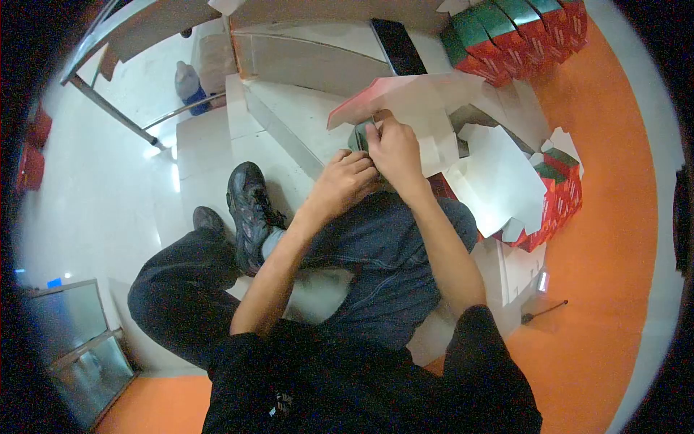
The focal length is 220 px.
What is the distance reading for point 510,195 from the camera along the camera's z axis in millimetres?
405

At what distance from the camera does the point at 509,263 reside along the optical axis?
1.889 ft

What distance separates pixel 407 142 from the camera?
28.4cm

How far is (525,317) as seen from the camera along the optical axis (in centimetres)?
60.3

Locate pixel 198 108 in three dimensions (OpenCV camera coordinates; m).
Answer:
(-0.774, -0.563, 0.809)

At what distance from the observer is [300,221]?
333 mm

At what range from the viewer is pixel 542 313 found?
1.905ft

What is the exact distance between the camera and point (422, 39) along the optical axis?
36.0 centimetres

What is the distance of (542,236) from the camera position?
1.478ft

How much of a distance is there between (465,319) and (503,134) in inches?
14.51

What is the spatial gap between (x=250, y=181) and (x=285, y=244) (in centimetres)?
21.9

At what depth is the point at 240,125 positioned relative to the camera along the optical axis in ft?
1.714

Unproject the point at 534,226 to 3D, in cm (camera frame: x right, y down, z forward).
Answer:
(40.7, 1.4, 37.2)

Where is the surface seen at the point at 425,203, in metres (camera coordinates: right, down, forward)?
(0.099, -0.023, 0.289)
